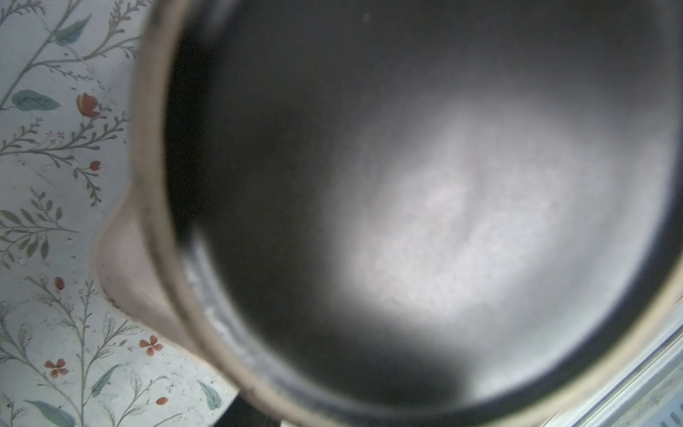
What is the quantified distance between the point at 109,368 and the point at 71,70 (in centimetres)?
17.5

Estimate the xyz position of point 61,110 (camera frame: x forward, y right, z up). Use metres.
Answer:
(0.134, -0.157, 0.054)

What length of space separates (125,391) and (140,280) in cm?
8.3

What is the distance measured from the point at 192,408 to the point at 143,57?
21.7 cm

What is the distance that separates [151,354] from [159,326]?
2.8 centimetres

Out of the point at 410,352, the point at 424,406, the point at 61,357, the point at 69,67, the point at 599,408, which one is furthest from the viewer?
the point at 599,408

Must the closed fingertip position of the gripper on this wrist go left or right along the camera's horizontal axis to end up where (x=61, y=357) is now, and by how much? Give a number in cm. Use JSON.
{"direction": "left", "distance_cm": 18.7}

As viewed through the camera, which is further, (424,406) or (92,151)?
(92,151)

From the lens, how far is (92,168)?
0.14m

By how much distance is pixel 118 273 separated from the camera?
0.15 m

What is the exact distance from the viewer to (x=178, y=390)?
17.1cm

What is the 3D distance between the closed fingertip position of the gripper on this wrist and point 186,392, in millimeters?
152

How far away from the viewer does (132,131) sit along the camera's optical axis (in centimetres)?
13.8

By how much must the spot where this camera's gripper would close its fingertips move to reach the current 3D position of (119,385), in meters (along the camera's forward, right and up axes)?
(0.073, -0.154, -0.061)

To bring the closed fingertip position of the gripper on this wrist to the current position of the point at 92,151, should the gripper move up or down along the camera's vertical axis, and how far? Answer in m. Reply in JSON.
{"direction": "up", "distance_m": 0.085}

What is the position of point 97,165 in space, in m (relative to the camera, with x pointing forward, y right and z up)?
(0.140, -0.144, 0.027)

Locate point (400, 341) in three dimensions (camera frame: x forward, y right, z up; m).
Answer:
(0.090, 0.022, -0.045)

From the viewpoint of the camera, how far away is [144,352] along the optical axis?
0.16m

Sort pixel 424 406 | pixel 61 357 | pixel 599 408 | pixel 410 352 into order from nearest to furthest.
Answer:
pixel 424 406, pixel 410 352, pixel 61 357, pixel 599 408

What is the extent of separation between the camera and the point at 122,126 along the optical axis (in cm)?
13.8

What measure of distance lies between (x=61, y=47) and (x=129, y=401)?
0.695 feet

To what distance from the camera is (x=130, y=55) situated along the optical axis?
132 mm

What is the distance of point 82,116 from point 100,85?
0.064 ft

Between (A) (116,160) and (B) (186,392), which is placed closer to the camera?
(A) (116,160)

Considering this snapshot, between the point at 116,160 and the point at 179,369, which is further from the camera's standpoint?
the point at 179,369

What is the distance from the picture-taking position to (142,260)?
0.490 feet

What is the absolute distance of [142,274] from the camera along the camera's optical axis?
151 millimetres
